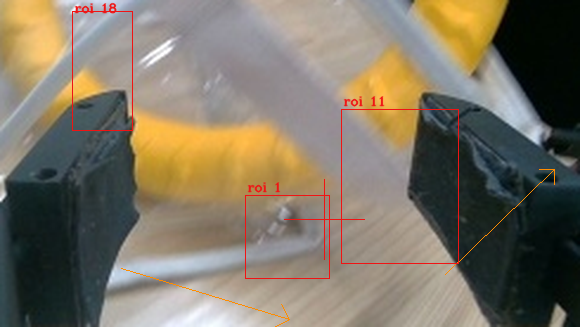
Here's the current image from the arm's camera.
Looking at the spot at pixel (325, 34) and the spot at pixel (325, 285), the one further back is the spot at pixel (325, 34).
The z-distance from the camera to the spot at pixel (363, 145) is 18.6 centimetres.
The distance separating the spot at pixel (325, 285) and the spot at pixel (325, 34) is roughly 30.9 centimetres.
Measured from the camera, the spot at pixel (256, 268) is 27.4 centimetres away.
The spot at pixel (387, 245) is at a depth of 32.5 centimetres.
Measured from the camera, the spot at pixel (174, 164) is 23.1 centimetres away.
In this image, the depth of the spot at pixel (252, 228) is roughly 29.0 centimetres.
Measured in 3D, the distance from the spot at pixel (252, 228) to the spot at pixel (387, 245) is 8.9 centimetres.
